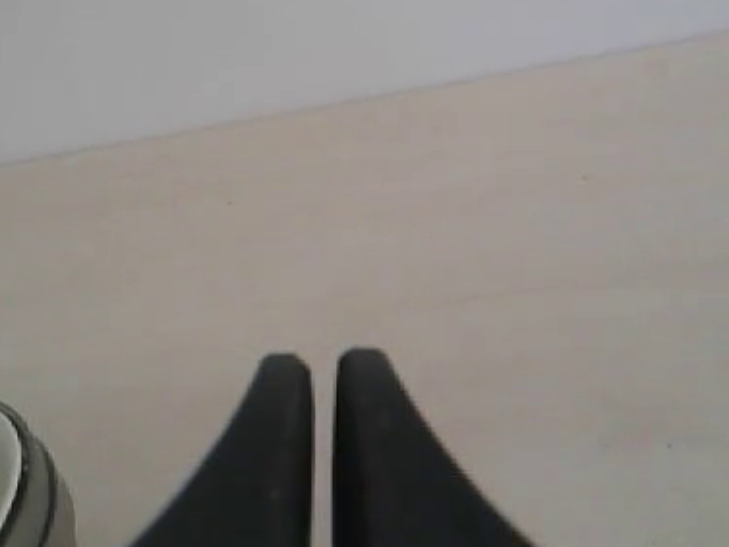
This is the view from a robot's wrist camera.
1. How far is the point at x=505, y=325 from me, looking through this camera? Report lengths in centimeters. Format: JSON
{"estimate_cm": 46.6}
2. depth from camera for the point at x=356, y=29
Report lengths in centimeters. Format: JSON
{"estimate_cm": 66.4}
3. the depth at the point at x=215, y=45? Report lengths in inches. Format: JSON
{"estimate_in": 27.0}
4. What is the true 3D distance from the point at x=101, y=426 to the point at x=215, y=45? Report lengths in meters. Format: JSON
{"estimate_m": 0.315}
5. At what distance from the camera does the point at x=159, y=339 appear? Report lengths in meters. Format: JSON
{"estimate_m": 0.533}
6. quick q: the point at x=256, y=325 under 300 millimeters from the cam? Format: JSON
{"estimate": false}
